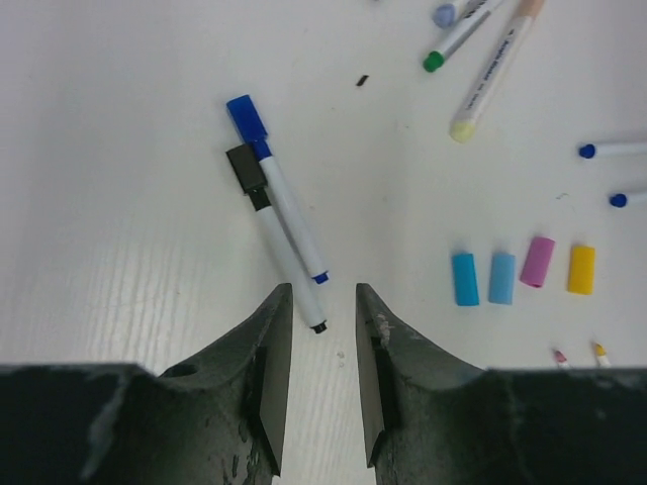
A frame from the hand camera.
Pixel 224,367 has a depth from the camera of 7.6 cm.
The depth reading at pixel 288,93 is 21.5 cm.
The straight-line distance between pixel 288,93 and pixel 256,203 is 6.5 cm.
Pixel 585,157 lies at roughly 25.8 cm from the camera.
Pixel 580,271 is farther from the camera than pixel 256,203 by 4.9 cm.
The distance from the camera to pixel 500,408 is 3.3 cm.
